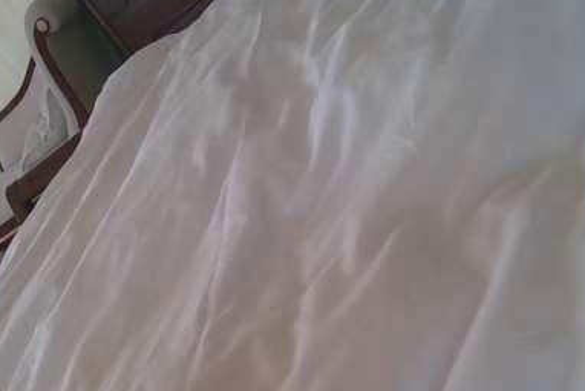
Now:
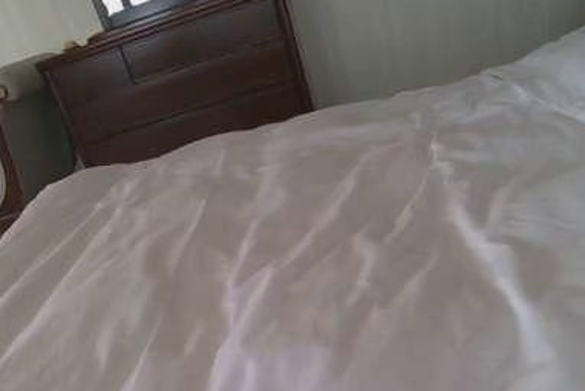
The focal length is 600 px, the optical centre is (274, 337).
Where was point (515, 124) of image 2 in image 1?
out of view
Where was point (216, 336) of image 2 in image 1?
[306, 101]
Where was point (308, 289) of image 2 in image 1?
[389, 21]
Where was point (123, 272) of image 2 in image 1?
[199, 97]
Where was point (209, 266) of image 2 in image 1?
[281, 56]
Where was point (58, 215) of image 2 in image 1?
[127, 94]
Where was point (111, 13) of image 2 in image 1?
out of view
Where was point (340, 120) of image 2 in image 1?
out of view
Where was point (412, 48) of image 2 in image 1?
out of view
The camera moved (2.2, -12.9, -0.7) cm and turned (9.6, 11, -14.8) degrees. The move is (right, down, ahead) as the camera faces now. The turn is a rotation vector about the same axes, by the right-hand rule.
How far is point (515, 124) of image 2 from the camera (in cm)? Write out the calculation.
In image 1: out of view, so can't triangulate
Depth ≈ 92.6 cm
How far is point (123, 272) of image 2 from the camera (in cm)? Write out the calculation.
In image 1: (199, 97)
Lens distortion: small
With the camera's turn undone = (199, 97) rotated by (-9.6, -11, 14.8) degrees = (137, 175)
Parallax in y = 175 - 272 = -97 px
Pixels from centre = 175 - 337 = -162 px
Depth = (focal length * move down - pixels from centre * move ahead) / parallax = (600 * (-12.9) - (-162) * (-0.7)) / (-97) = (-7740 - 113.4) / (-97) = -7853.4 / (-97) = 81.0 cm
